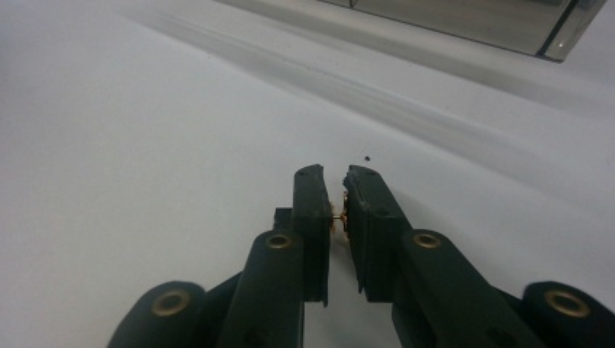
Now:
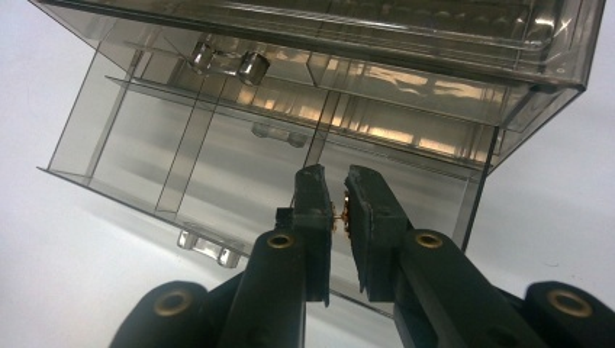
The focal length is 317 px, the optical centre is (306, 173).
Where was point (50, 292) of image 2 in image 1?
[51, 75]
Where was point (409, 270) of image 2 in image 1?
on the gripper
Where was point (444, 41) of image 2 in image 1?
out of view
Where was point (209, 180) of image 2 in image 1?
[265, 0]
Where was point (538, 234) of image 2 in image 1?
out of view
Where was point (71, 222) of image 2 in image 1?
[102, 24]
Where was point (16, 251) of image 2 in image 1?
[32, 41]
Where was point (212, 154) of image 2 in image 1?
out of view
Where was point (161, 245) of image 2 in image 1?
[193, 46]
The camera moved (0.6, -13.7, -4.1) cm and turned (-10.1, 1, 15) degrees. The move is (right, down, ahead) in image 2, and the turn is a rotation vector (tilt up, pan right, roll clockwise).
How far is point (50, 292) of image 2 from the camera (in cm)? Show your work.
Same point in image 1: (51, 75)
Lens distortion: small
With the camera's turn undone = (51, 75) rotated by (10.1, -1, -15) degrees = (2, 86)
Shift in y = 86 - 292 = -206 px
Pixels from centre = 86 - 173 = -87 px
Depth = (focal length × move down - pixels from centre × move ahead) / shift = (317 × (-13.7) - (-87) × (-4.1)) / (-206) = (-4342.9 - 356.7) / (-206) = -4699.6 / (-206) = 22.8 cm
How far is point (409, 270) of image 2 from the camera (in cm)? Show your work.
Same point in image 1: it moves with the camera, so can't triangulate
Depth by eye ≈ 6.4 cm
